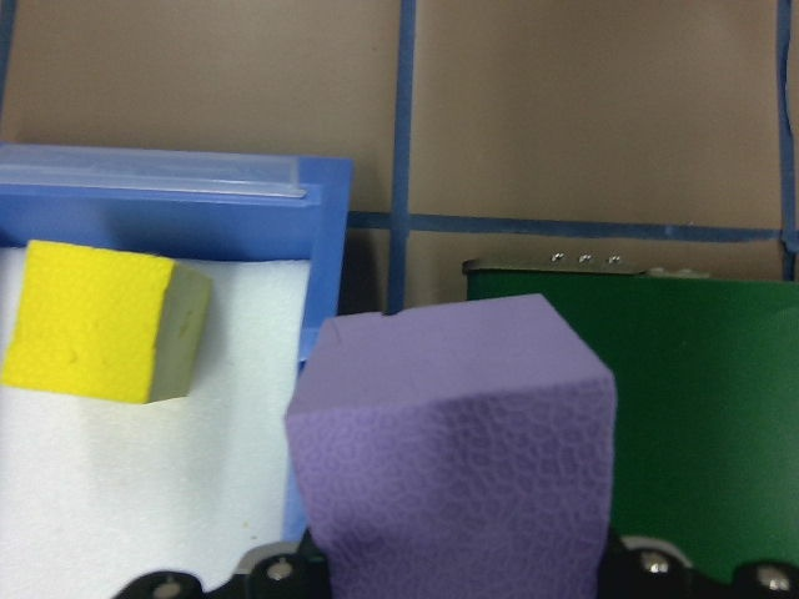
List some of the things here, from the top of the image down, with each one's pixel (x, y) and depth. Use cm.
1. blue plastic bin: [171, 204]; 26.9 cm
2. yellow foam block: [122, 326]; 23.2 cm
3. green box: [707, 371]; 26.9 cm

